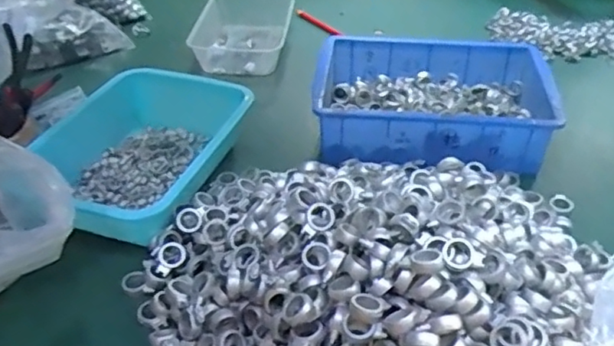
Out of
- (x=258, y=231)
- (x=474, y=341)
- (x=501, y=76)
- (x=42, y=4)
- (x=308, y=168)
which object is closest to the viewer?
(x=474, y=341)

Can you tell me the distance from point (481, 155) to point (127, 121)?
502 mm

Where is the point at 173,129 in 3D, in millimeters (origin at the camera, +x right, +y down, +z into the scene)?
(-198, -64, 878)

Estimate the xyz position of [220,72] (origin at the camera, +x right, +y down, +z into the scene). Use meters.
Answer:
(-0.153, -0.177, 1.042)

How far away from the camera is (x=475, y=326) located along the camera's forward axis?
45.0cm

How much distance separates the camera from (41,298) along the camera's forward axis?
62.8cm

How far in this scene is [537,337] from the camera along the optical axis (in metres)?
0.446

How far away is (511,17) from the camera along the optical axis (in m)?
1.032

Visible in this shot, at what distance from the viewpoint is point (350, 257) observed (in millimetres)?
500

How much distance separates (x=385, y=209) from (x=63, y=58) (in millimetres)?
924

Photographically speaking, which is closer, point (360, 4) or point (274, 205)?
point (274, 205)

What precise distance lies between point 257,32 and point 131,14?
14.37 inches

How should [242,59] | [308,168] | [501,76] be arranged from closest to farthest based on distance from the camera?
[308,168]
[501,76]
[242,59]

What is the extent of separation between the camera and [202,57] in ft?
3.410

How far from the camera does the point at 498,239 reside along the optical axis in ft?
1.699

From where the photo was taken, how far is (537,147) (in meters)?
0.704

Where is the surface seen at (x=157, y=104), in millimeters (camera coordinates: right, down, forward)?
(-220, -101, 871)

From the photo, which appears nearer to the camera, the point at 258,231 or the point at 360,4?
the point at 258,231

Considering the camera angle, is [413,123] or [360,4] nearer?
[413,123]

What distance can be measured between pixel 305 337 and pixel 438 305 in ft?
0.352

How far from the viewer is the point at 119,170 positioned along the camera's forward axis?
2.544 ft

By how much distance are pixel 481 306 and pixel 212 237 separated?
29.4 cm

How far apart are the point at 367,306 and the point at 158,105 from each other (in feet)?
1.724
